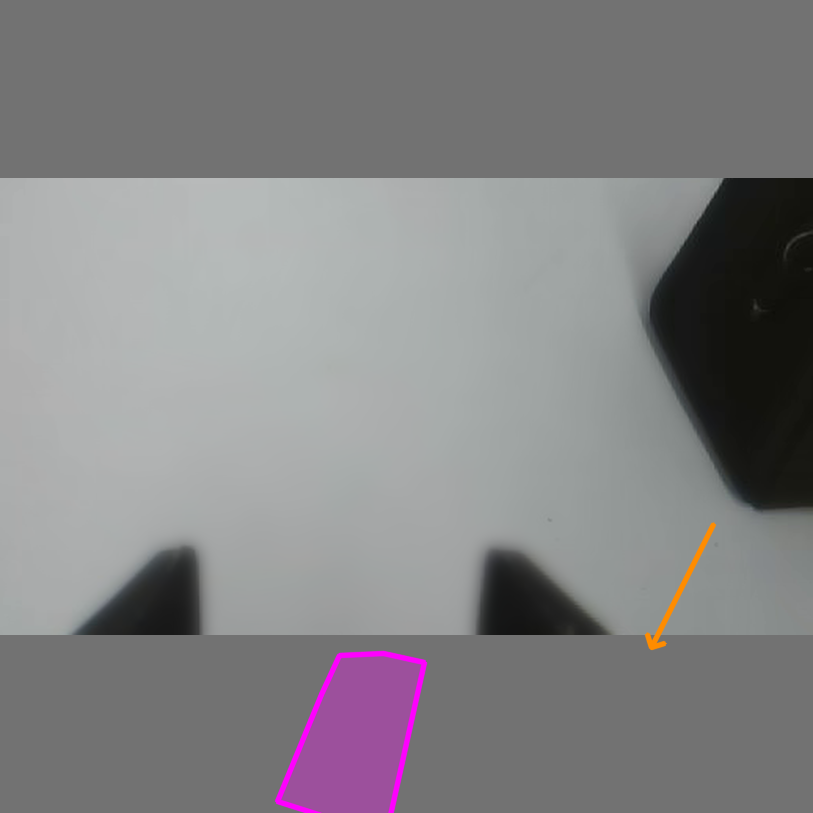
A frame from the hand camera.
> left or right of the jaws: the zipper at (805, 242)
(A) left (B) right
(B) right
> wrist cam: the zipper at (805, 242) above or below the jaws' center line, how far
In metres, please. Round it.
0.01 m up
